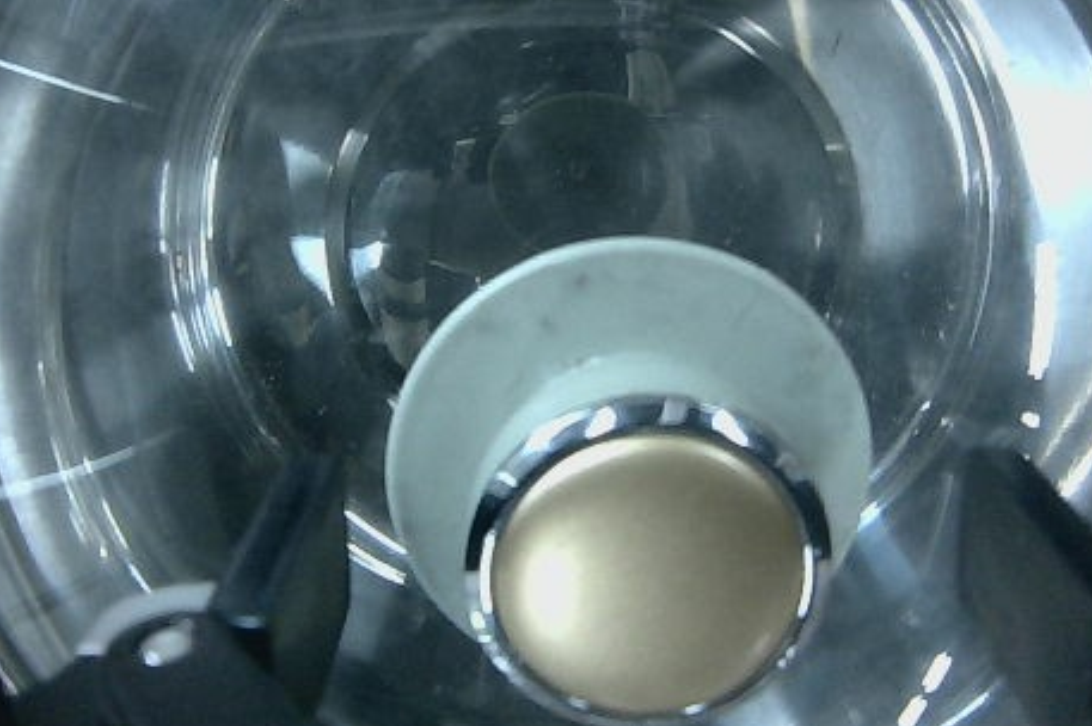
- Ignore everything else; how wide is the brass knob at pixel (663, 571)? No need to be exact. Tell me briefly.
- Around 4 centimetres across.
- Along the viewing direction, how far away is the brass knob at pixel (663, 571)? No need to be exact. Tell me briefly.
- About 14 centimetres from the camera.
